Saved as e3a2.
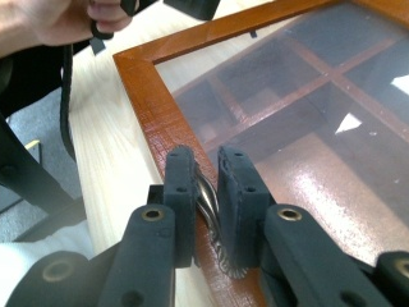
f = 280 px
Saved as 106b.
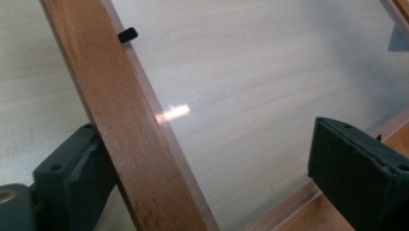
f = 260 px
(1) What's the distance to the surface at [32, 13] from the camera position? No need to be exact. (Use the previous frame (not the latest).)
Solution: 249 millimetres
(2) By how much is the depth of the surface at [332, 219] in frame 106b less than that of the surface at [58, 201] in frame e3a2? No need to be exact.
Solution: 408 millimetres
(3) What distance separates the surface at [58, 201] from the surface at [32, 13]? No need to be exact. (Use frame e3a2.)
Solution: 364 millimetres
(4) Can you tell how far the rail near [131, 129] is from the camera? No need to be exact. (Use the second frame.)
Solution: 78 millimetres
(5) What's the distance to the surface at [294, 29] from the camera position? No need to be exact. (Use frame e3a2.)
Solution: 284 millimetres
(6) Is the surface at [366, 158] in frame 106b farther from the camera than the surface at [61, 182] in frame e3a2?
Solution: No
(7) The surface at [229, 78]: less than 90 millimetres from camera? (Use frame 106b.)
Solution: No
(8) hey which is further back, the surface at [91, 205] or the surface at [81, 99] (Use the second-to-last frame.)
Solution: The surface at [81, 99]
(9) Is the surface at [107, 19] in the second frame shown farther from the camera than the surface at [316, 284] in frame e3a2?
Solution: Yes
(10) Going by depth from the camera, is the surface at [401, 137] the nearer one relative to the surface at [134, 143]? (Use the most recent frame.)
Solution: No
